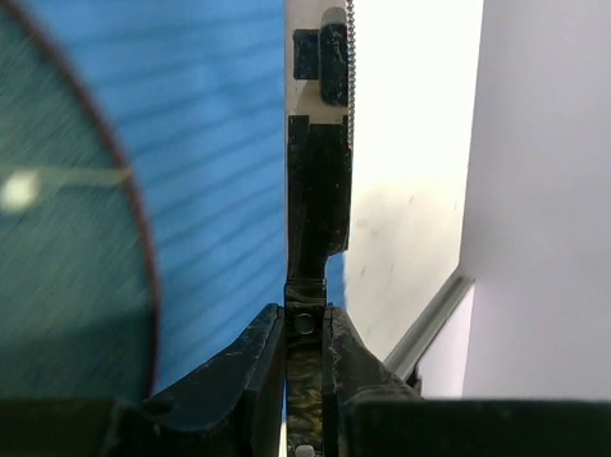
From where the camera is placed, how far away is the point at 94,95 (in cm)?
15.1

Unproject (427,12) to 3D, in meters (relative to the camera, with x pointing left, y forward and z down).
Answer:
(-0.084, 0.350, -0.148)

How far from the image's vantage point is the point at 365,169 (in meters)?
0.32

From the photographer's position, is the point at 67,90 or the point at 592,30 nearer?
the point at 67,90

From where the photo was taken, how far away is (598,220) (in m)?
0.52

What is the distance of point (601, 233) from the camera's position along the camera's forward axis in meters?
0.52

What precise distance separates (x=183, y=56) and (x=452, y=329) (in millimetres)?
486

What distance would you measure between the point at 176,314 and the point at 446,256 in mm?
377

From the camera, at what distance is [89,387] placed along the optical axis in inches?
5.85

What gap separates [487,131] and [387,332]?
0.862 feet

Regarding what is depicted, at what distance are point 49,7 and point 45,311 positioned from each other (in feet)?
0.26

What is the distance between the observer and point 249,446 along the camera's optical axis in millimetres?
76

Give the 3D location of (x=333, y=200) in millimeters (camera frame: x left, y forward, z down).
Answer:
(-7, 127, -7)

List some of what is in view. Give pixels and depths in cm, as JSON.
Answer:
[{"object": "knife", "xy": [318, 179], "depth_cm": 12.6}]

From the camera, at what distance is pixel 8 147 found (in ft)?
0.39

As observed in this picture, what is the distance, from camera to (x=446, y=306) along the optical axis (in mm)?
547

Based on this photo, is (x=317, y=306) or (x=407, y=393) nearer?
(x=407, y=393)

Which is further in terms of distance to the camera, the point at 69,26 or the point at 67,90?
the point at 69,26
